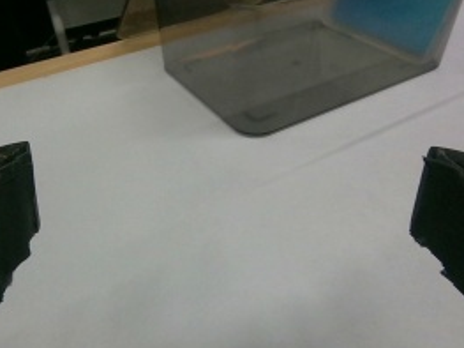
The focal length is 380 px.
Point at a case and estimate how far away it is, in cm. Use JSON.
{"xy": [304, 18], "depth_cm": 24.6}
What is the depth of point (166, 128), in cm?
31.1
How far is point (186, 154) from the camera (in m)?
0.282
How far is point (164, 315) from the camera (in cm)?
18.4
